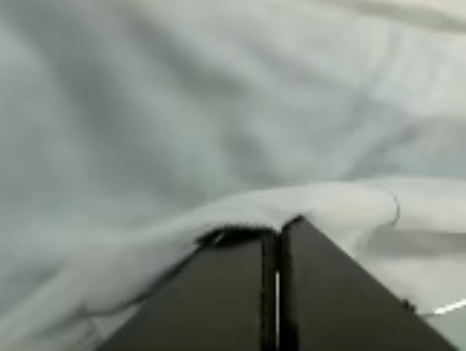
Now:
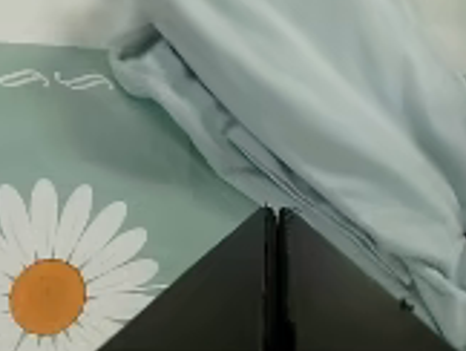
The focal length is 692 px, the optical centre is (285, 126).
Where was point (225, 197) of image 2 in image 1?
out of view
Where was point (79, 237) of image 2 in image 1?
out of view
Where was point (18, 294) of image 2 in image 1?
out of view
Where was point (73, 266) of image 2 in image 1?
out of view
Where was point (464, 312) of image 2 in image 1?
out of view
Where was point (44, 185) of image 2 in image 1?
out of view
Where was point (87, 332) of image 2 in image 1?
out of view
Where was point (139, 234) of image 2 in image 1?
out of view
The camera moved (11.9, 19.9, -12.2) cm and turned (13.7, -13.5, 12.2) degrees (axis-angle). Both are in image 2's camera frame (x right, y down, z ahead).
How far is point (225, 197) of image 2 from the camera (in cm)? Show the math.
Match in image 1: out of view, so can't triangulate
Estimated depth: about 41.4 cm
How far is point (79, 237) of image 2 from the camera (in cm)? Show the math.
Match in image 1: out of view, so can't triangulate
Estimated depth: about 36.6 cm
